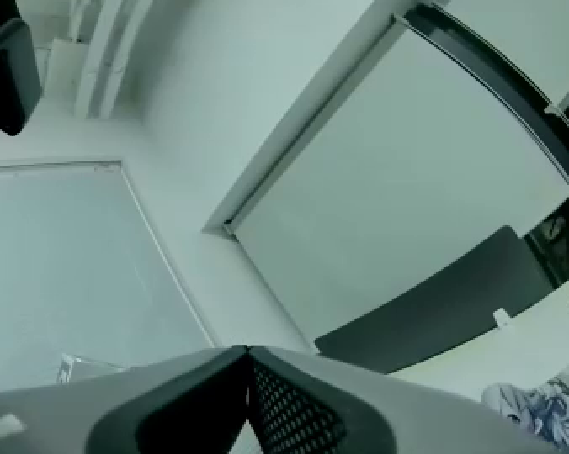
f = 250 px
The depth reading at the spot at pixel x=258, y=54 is 94.2 cm.
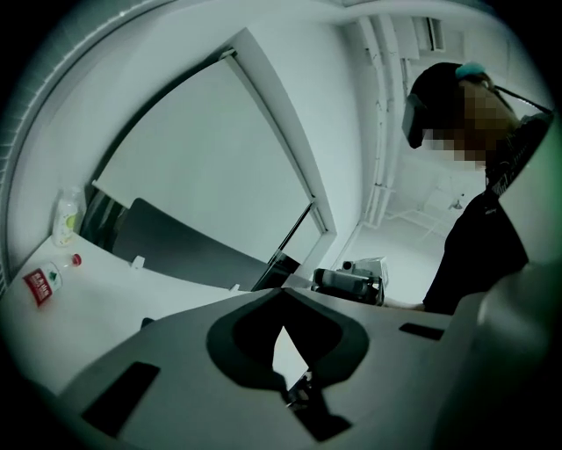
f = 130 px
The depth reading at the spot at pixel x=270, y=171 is 82.9 cm.
